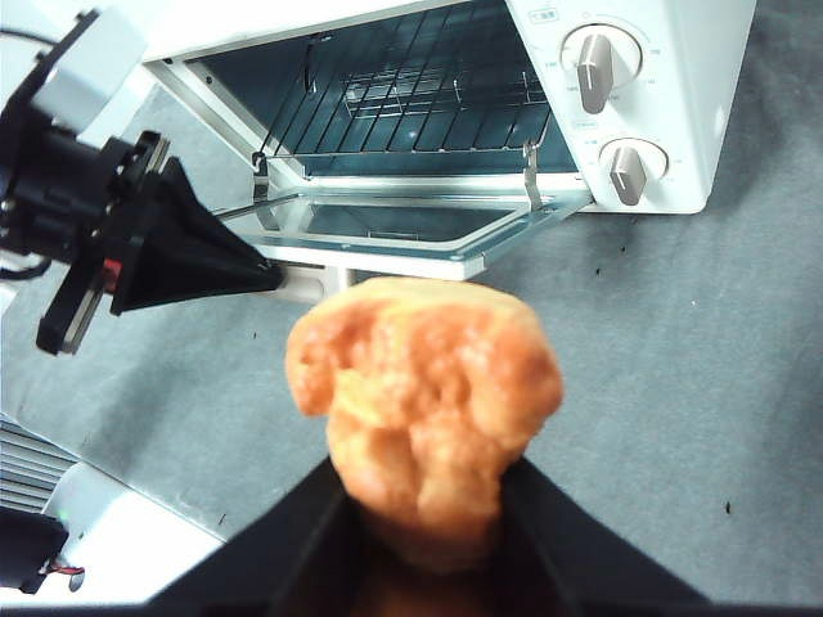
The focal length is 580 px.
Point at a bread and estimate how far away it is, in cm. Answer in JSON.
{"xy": [426, 399], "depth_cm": 8.7}
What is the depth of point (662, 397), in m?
0.33
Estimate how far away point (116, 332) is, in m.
0.63
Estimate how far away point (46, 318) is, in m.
0.32
